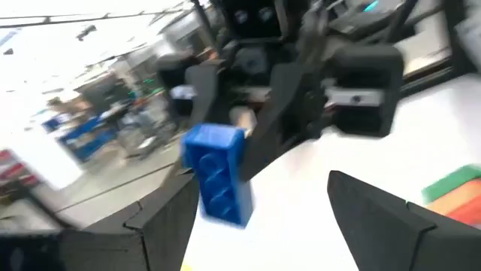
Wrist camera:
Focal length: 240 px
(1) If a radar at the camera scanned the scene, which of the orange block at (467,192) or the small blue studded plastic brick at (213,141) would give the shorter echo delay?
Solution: The small blue studded plastic brick.
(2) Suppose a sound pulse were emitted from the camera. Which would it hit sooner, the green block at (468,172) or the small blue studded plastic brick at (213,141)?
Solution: The small blue studded plastic brick.
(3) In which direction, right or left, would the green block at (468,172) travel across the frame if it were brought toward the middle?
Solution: Left.
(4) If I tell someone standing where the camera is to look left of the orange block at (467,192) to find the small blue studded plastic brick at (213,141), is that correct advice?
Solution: Yes.
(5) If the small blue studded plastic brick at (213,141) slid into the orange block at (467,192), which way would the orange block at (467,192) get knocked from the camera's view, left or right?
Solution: Right.
